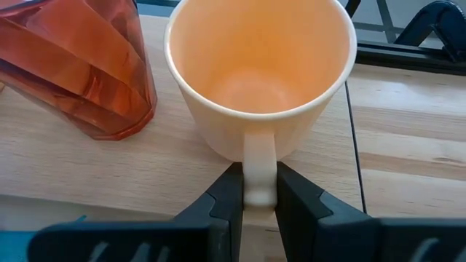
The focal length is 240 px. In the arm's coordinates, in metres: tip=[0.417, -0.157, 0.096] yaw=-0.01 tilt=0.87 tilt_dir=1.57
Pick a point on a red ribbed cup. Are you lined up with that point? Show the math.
Red ribbed cup: at (81, 66)
Going straight down, the gripper lands at: (260, 171)
Offset right in the picture ≈ -0.086 m
Offset up in the picture ≈ 0.046 m
Picture right, in the arm's axes = (cos(yaw), sin(yaw)) = (cos(-0.01), sin(-0.01)) = (1.000, -0.010)
Picture up, in the arm's axes = (-sin(yaw), cos(yaw)) = (0.010, 1.000)
Move = offset right * picture right + offset up * picture up = -0.086 * (1.000, -0.010) + 0.046 * (0.010, 1.000) = (-0.086, 0.047) m
Target = tip + move = (0.417, -0.157) + (-0.086, 0.047) = (0.331, -0.110) m
Length of the move = sqrt((-0.086)^2 + 0.047^2) = 0.098 m
Lined up (within 0.02 m)? 0.098 >= 0.02, so no
